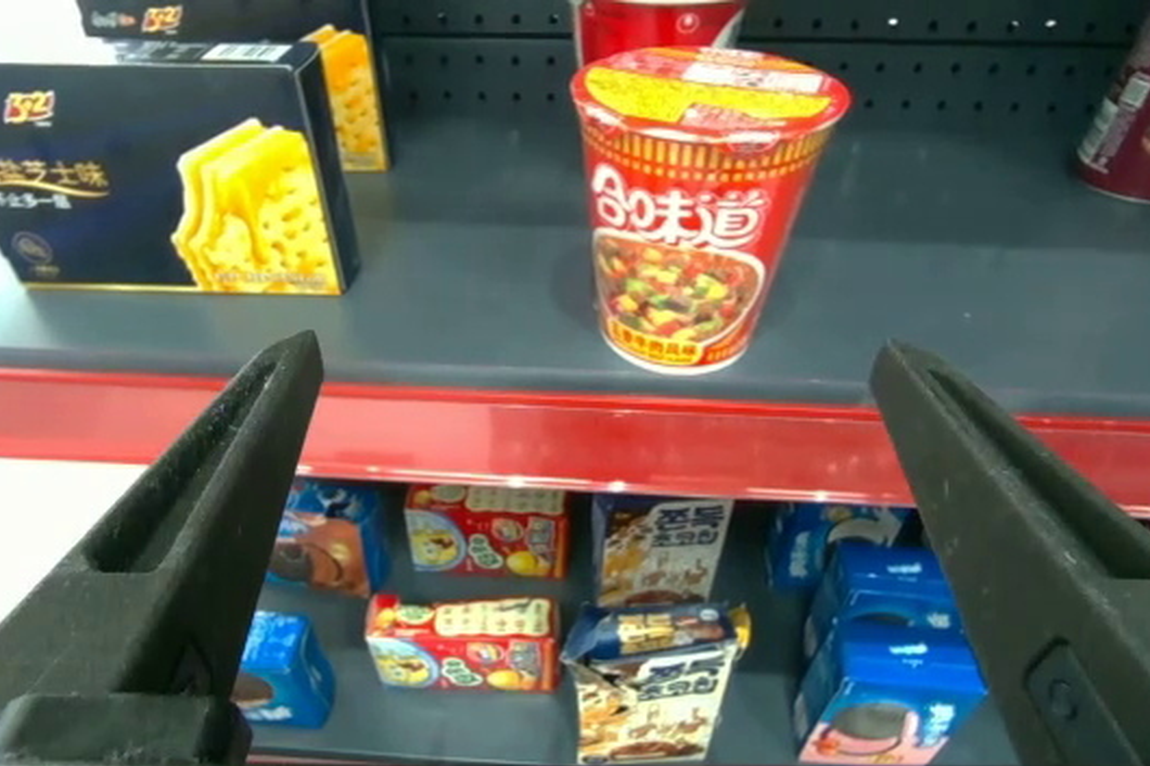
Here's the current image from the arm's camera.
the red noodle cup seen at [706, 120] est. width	0.077 m
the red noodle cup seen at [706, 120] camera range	0.226 m
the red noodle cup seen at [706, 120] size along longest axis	0.120 m
